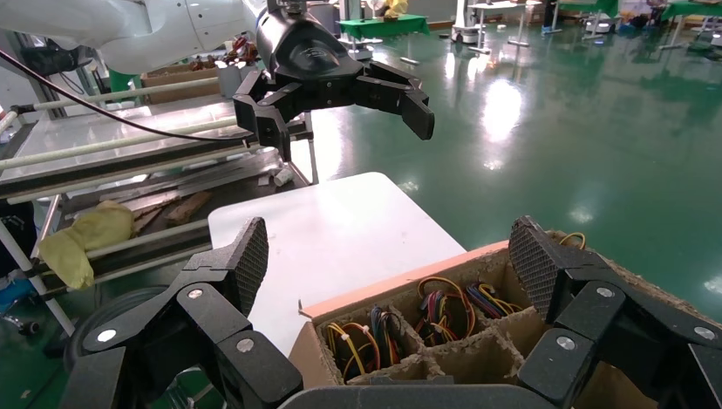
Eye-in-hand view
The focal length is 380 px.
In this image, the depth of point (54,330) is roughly 1.70 m.
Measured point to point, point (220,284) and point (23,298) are 2.37 m apart.
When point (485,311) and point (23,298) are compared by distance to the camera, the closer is point (485,311).
